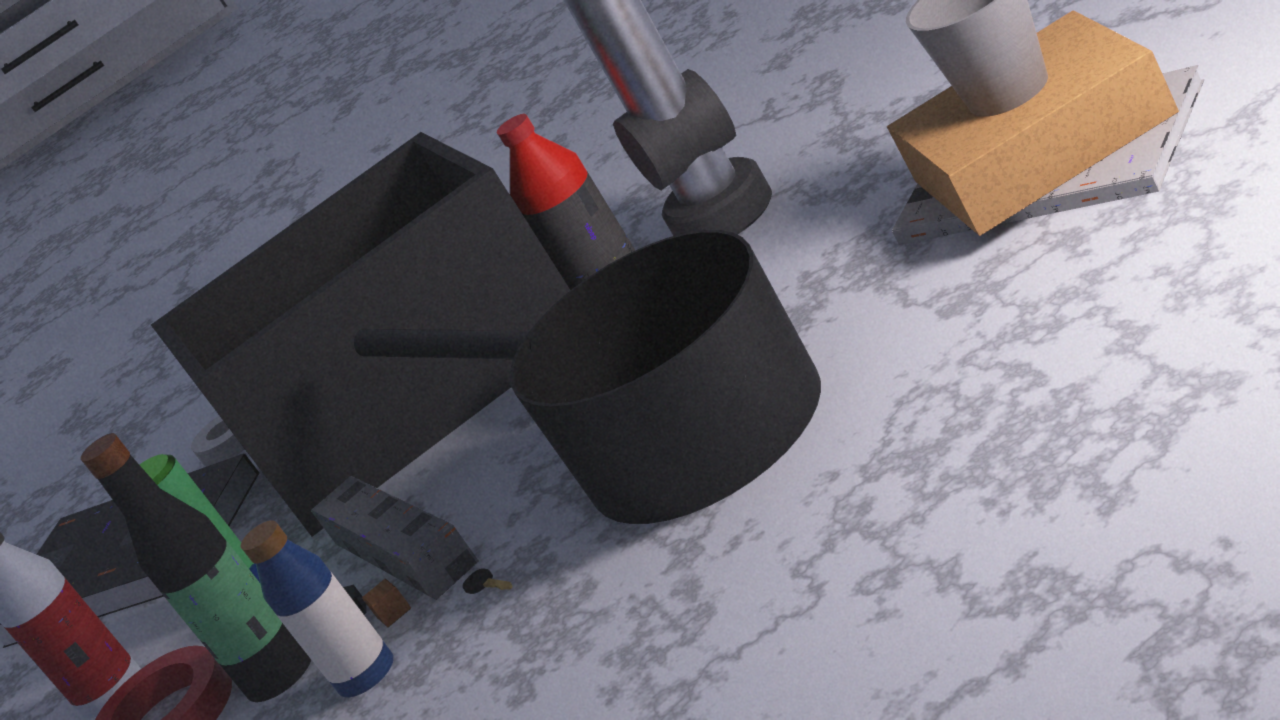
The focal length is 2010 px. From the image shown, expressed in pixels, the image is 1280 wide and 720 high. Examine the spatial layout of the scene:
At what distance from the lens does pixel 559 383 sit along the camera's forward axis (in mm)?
1523

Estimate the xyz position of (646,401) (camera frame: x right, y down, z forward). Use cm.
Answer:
(0.4, 2.8, 136.7)

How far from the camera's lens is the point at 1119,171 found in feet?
4.819

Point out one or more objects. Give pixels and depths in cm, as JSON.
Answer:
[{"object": "box", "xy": [395, 536], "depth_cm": 152.5}, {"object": "bottle", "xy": [561, 203], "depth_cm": 171.4}]

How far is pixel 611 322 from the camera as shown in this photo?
1.549 m

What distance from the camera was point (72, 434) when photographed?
2185mm

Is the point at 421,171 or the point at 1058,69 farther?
the point at 421,171

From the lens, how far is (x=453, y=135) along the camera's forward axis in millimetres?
2349

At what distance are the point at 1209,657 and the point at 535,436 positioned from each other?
704 mm

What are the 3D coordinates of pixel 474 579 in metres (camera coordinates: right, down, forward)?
(-0.122, 0.162, 1.487)

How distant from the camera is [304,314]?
5.370ft

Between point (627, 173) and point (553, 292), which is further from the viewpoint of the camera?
point (627, 173)

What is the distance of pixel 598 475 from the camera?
1.423 m

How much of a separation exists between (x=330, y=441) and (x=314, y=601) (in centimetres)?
28.5

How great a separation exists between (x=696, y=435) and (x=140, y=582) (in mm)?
606

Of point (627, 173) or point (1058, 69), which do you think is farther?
point (627, 173)

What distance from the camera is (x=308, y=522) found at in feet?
5.525

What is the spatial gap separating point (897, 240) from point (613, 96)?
67.5 centimetres
